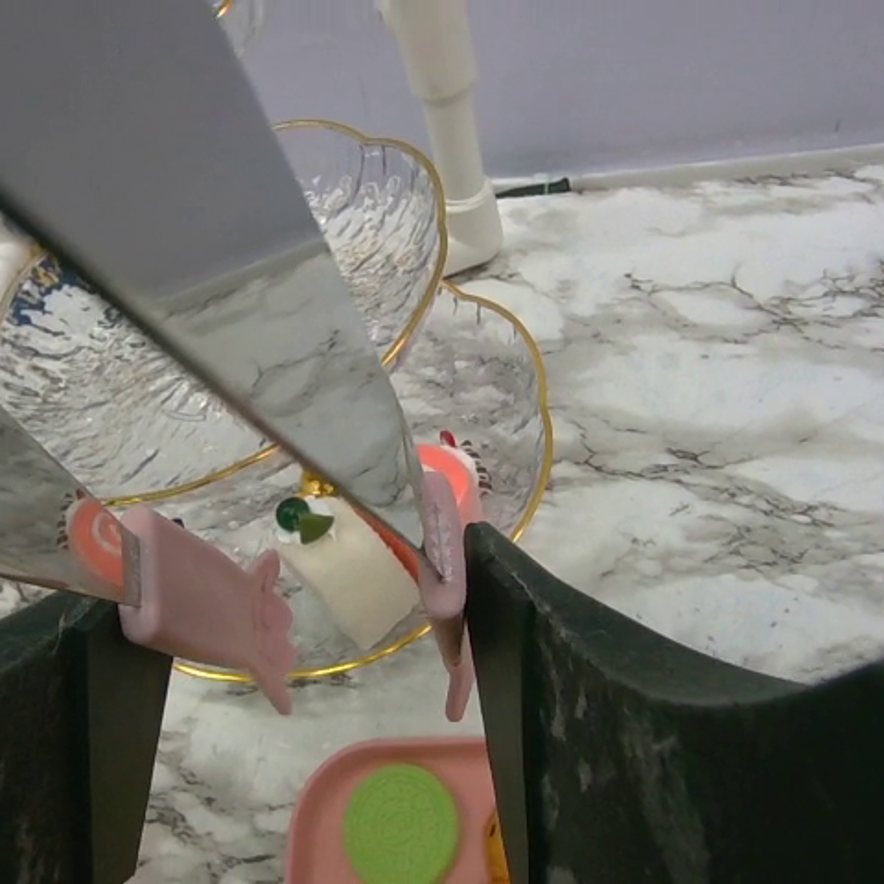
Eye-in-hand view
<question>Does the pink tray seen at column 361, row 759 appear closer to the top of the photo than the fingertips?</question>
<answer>no</answer>
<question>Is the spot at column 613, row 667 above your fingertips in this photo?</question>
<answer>no</answer>
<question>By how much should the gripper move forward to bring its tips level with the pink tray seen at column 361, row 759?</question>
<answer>0.008 m</answer>
